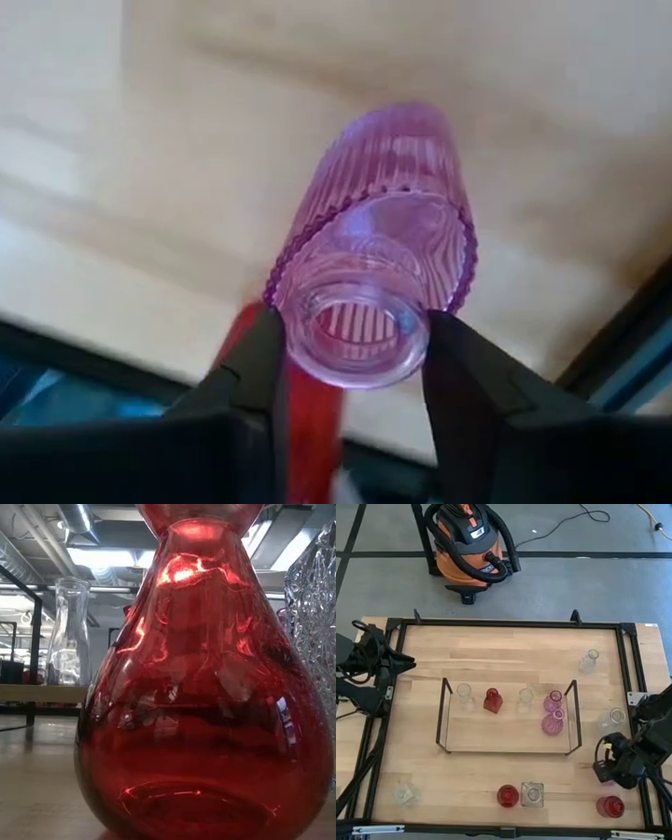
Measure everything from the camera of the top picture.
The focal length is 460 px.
[request] What's the distance from my viewpoint to the surface at [99, 384]? Answer in mm. Answer in a sentence.
[reply] The distance between the camera and the surface at [99, 384] comes out to 255 mm.
[request] Does the ribbed pink vase located at [384, 238] or the surface at [29, 338] sit farther from the camera? Answer in a sentence.
[reply] Of the ribbed pink vase located at [384, 238] and the surface at [29, 338], the one sitting further away is the surface at [29, 338].
[request] How far away from the viewer does the surface at [61, 210] sit? Answer in mm. Answer in a sentence.
[reply] From where the picture was taken, the surface at [61, 210] is about 194 mm away.
[request] Depth reading at the surface at [144, 314]? Answer in mm. Answer in a sentence.
[reply] The range from the camera to the surface at [144, 314] is 224 mm.
